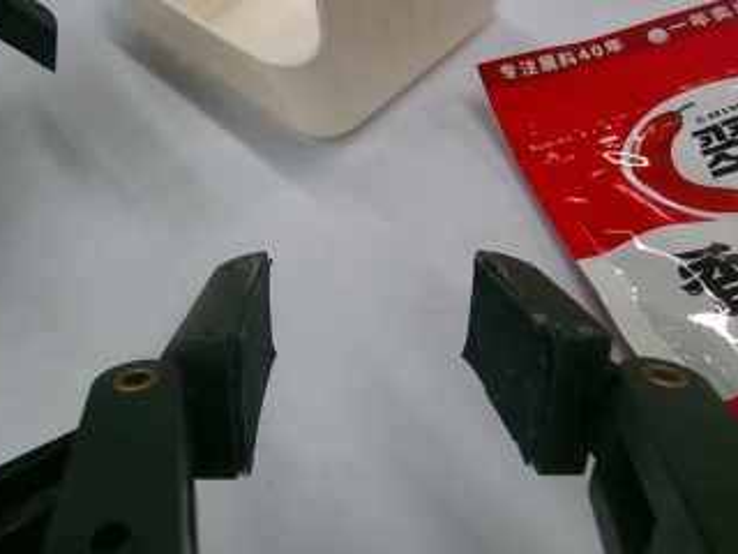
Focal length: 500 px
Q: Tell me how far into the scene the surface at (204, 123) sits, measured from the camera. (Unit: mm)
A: 272mm
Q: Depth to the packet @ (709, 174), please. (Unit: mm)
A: 189mm
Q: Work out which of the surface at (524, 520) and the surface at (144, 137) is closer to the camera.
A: The surface at (524, 520)
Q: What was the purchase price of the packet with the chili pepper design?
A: The purchase price cannot be determined from the photo.
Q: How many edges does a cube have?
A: Twelve edges
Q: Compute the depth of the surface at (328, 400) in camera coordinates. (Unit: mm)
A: 172mm
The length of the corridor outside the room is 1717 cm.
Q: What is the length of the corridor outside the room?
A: 1717 cm
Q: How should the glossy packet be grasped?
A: It should be gripped gently by an edge so that its contents are not squeezed or spilled.
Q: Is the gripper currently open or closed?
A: It is open.
